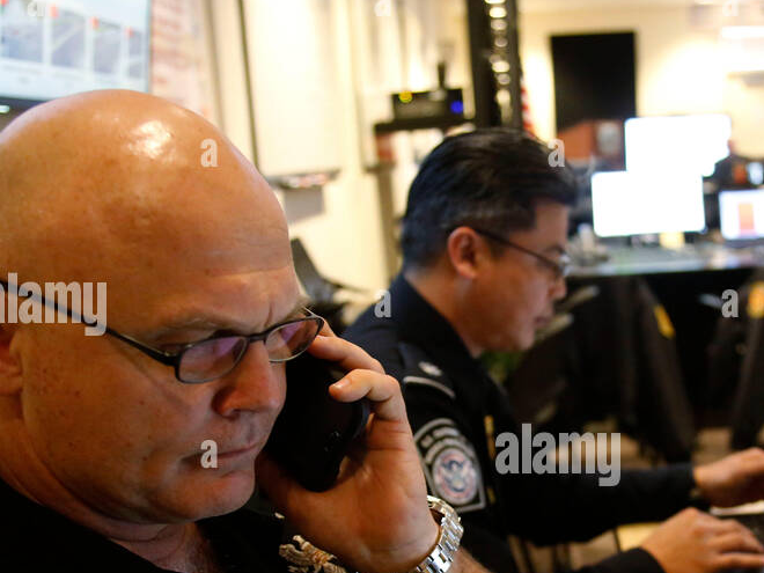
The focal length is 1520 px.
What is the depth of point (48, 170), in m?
0.762
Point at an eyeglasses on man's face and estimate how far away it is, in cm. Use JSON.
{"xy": [205, 350], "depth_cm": 79.3}
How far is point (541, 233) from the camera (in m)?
1.454
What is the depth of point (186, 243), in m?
0.779
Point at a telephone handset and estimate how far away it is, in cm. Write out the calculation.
Position in the image: (315, 424)
Edges: (311, 490), (316, 358)
Size in pixels = √((316 - 311)² + (490 - 358)²) = 132 px
Real size ≈ 8.0 cm
Depth = focal length · real size / size in pixels = 1520 · 8.0 / 132 = 92.1 cm
